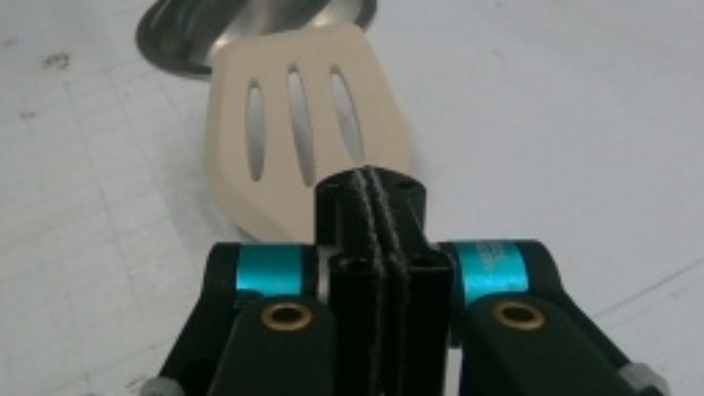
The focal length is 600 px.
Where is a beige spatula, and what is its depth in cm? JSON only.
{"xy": [301, 70], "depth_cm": 23.9}
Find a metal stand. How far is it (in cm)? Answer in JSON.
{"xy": [257, 1], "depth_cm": 35.8}
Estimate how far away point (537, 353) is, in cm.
6.2
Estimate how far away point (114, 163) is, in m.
0.275
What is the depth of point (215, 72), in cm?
24.6
